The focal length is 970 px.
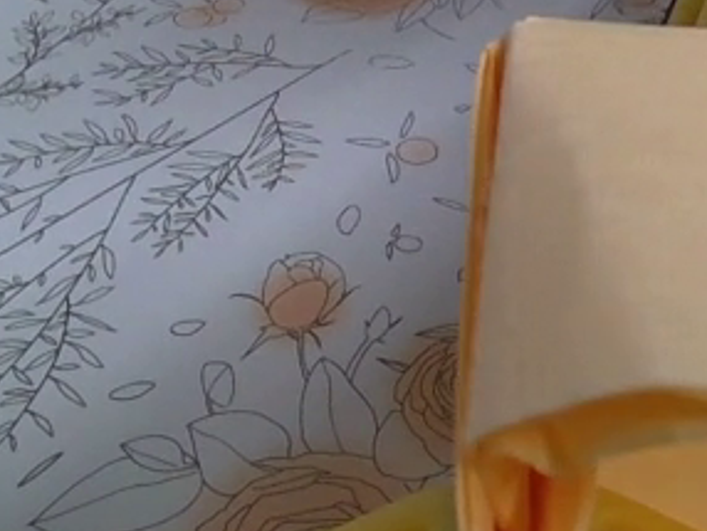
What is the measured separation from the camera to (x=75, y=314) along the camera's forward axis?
18.8 cm

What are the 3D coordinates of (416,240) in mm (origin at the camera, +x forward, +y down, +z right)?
(197, -5, 13)

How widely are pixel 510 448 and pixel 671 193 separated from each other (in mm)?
18

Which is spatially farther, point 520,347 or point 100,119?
point 100,119

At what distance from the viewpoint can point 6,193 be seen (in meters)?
0.211

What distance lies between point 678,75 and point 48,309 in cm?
14.9

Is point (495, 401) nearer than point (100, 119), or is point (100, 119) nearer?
point (495, 401)

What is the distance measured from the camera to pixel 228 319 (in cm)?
18.6

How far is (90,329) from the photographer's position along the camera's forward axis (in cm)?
18.6

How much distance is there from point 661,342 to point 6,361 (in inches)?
6.02

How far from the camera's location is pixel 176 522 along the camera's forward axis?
6.25 inches

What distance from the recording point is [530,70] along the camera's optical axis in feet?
0.220

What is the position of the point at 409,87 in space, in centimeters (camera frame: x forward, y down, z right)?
(23.1, -4.3, 1.4)

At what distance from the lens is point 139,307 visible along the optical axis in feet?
0.618

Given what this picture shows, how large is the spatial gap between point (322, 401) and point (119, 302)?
4.5 centimetres

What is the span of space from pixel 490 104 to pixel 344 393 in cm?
10.9

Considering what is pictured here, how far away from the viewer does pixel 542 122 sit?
0.064 m

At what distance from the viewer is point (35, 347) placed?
0.183 m

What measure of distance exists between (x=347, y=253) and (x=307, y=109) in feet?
0.154

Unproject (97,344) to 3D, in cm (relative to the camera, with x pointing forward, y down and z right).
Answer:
(18.3, 1.4, -4.5)
